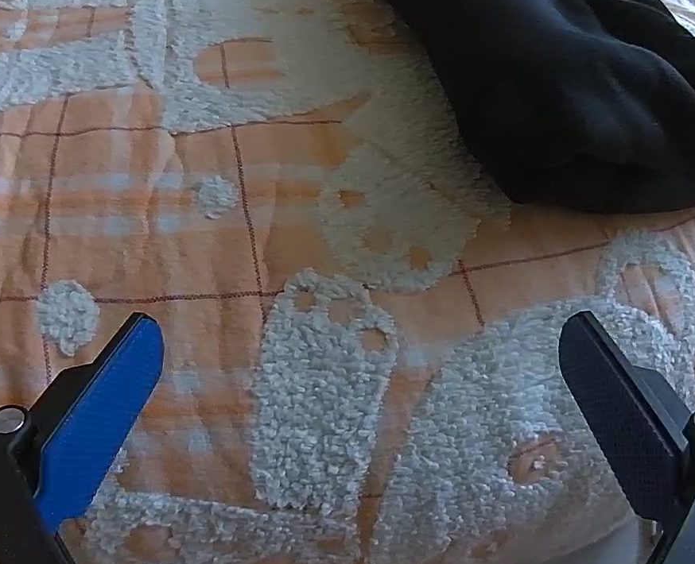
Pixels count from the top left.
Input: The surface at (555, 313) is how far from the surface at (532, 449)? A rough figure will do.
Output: 0.06 meters.
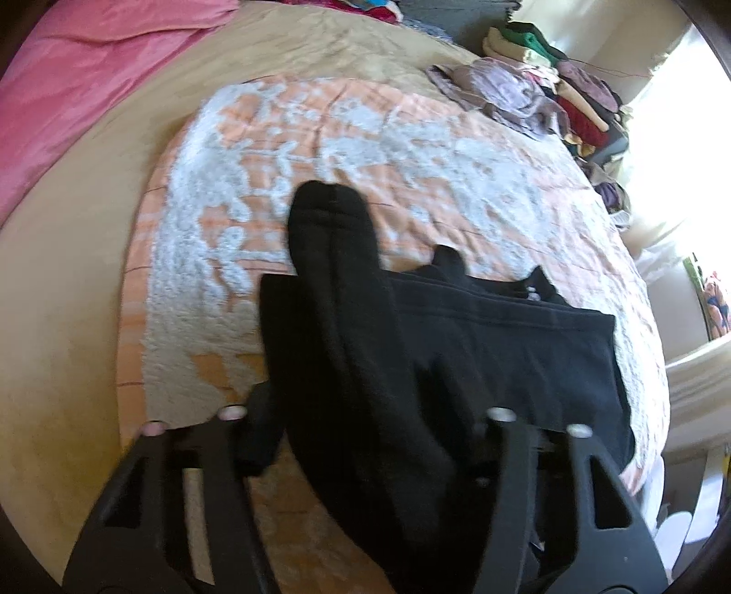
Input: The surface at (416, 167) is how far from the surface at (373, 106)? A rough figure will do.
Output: 0.12 meters.
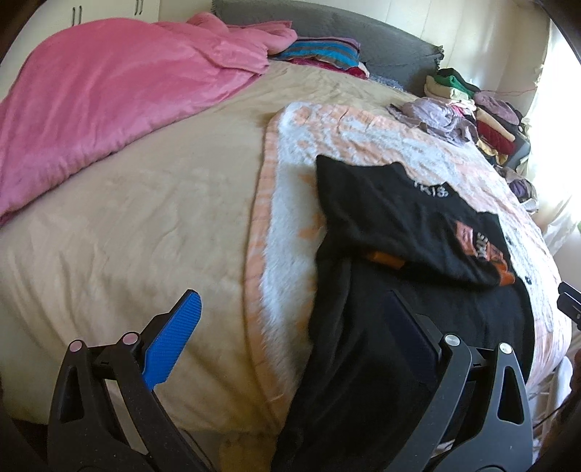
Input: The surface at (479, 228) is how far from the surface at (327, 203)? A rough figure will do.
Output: 0.31 meters.
